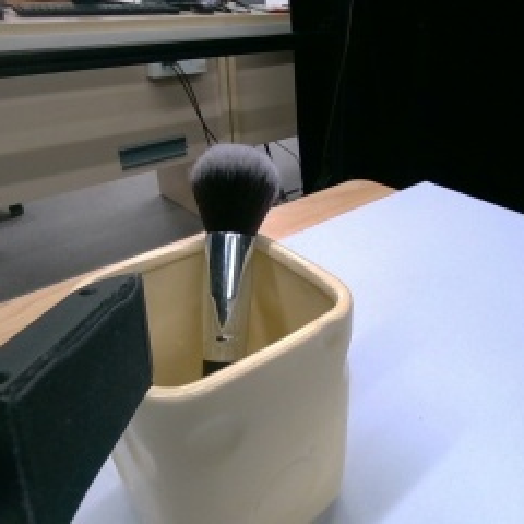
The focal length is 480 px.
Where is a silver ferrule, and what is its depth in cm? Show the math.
Pixel: (230, 245)
Endpoints: (206, 296), (250, 297)
Size in the image = √((250 − 206)² + (297 − 296)²) = 44 px
Actual size ≈ 1.7 cm
Depth = focal length × actual size ÷ size in the image = 480 × 1.7 ÷ 44 = 18.5 cm
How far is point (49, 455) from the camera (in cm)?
6.2
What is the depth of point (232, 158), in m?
0.18
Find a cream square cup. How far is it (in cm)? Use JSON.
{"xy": [230, 453], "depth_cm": 14.2}
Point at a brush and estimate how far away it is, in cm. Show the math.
Pixel: (232, 173)
Endpoints: (233, 146), (246, 342)
Size in the image = √((246 − 233)² + (342 − 146)²) = 196 px
Actual size ≈ 7.8 cm
Depth = focal length × actual size ÷ size in the image = 480 × 7.8 ÷ 196 = 19.1 cm
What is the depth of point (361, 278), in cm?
37.9
